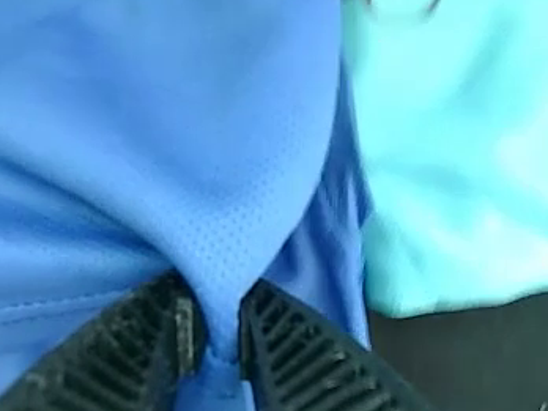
The scene depth at point (429, 3) is 8 in.
From where the picture was taken, point (413, 145) is about 8 in away.
Relative to the camera, point (386, 32) sits at a depth of 8 in.
Of point (391, 90) and point (496, 348), the one nearer the lens is point (391, 90).
In this image, the depth of point (430, 202) is roughly 8 in.
The z-distance from the camera to point (455, 233) is 8 in.
Measured point to point, point (391, 90) and point (496, 348) are 4 in apart.
